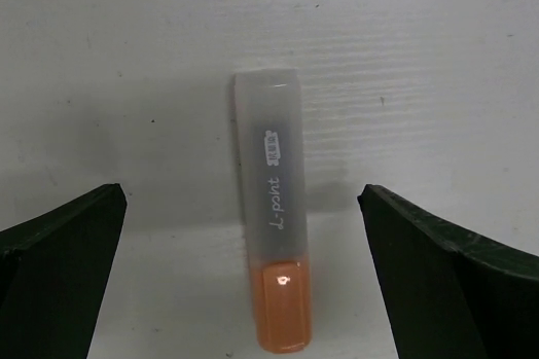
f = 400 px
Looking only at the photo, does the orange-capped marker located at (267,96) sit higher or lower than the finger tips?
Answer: In the photo, the orange-capped marker located at (267,96) appears higher than the finger tips.
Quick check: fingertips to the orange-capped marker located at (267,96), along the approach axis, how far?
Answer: Still 2.5 cm.
